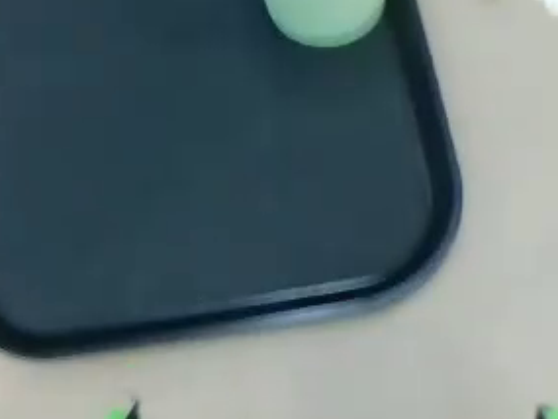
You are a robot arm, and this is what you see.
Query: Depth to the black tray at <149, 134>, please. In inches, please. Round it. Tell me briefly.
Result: Roughly 14 in from the viewpoint.
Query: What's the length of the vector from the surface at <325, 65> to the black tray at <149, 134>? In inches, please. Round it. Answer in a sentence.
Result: I'd say 4 in.
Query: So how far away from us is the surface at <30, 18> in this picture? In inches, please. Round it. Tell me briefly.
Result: Around 16 in.
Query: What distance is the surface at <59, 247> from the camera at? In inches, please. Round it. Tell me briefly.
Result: 14 in, roughly.
